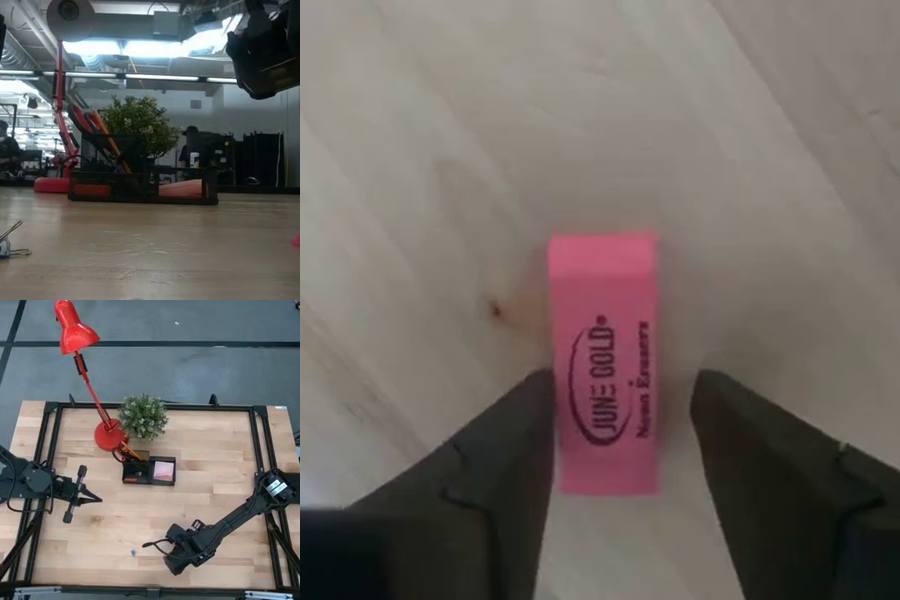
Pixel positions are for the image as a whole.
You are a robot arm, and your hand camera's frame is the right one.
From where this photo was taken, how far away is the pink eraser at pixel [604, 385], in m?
0.090
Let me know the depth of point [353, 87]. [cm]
8.4
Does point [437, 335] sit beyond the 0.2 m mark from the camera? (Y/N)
N
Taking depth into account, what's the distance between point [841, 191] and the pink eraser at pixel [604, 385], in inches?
2.0
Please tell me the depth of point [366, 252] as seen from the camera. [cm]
9.0
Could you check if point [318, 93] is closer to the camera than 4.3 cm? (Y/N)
N
